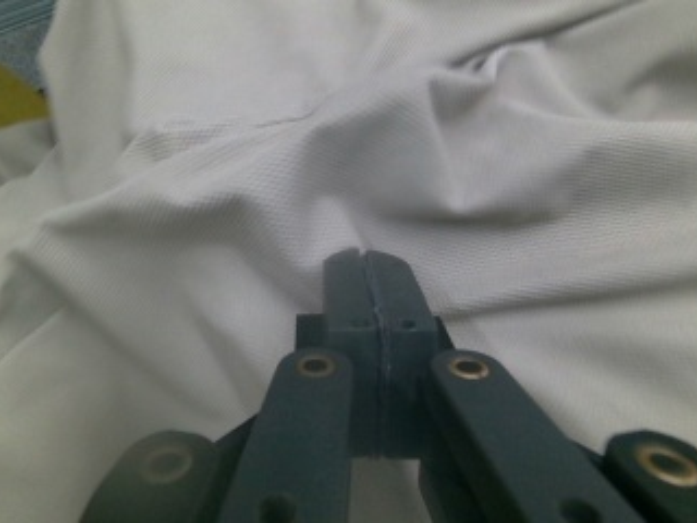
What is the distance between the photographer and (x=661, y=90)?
0.430ft

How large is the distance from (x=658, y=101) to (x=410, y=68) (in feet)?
0.224

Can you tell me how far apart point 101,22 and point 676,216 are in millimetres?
167

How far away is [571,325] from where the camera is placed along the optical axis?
0.102m

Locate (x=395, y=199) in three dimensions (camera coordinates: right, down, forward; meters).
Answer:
(0.010, -0.014, 0.107)

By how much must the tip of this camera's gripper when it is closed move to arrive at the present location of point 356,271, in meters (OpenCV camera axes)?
(0.000, -0.004, -0.020)

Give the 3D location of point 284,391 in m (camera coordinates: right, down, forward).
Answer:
(-0.009, 0.017, 0.062)

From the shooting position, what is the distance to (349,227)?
0.350 ft

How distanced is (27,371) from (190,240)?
1.77 inches

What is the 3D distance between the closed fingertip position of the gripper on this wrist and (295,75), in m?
0.061

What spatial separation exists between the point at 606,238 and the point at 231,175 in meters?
0.082

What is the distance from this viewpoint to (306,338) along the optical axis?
0.263 feet

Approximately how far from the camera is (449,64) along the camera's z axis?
0.421 ft

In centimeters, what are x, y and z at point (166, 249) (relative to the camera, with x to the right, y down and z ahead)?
(-3.8, -0.3, 9.8)

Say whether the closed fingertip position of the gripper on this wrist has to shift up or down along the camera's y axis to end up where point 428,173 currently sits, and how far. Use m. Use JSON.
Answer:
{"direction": "up", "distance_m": 0.026}

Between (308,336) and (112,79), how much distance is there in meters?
0.104

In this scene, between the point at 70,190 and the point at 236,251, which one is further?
the point at 70,190

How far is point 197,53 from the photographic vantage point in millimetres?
131

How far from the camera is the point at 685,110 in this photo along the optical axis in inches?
5.12

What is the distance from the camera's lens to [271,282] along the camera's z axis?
3.91 inches

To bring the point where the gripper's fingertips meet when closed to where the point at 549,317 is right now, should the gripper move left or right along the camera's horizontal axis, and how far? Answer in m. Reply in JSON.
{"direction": "right", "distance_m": 0.041}

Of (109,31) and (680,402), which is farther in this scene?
(109,31)

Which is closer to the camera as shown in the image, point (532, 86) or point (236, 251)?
point (236, 251)

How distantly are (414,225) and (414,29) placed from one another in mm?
64

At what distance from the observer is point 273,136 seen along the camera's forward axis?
107 millimetres
